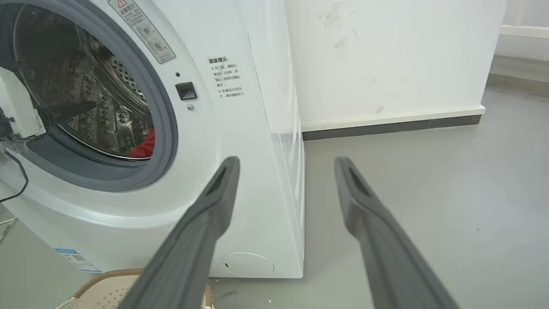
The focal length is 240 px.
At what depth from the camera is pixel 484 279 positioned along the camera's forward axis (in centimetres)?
49.7

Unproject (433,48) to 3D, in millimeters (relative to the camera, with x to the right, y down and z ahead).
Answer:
(525, -349, 760)

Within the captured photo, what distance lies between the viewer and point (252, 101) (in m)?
0.293

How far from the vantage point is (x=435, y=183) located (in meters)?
0.731

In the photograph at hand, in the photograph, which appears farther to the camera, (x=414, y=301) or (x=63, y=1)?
(x=63, y=1)

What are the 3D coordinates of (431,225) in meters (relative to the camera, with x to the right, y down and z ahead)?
(0.416, 0.190, 0.623)

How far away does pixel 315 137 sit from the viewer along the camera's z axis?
1039 mm

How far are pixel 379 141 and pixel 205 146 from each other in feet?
2.566

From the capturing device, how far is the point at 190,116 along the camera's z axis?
0.339m

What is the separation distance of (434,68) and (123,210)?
99.4 cm

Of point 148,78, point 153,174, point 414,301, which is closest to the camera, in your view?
point 414,301

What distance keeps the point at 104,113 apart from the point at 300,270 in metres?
0.696

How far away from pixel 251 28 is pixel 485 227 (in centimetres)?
72.8

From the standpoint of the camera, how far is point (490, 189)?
0.671 m

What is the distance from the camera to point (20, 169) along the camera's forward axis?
457mm

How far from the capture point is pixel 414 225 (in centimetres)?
63.2

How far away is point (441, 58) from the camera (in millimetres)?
773

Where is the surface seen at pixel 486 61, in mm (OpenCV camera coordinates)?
(713, -314, 758)

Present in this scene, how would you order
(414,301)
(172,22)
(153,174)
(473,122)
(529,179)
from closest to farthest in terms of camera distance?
(414,301) < (172,22) < (153,174) < (529,179) < (473,122)

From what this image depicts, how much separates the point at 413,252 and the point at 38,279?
1.053 m

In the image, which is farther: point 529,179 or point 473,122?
point 473,122

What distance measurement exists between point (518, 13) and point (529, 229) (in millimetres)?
1140

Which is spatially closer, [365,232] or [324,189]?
[365,232]
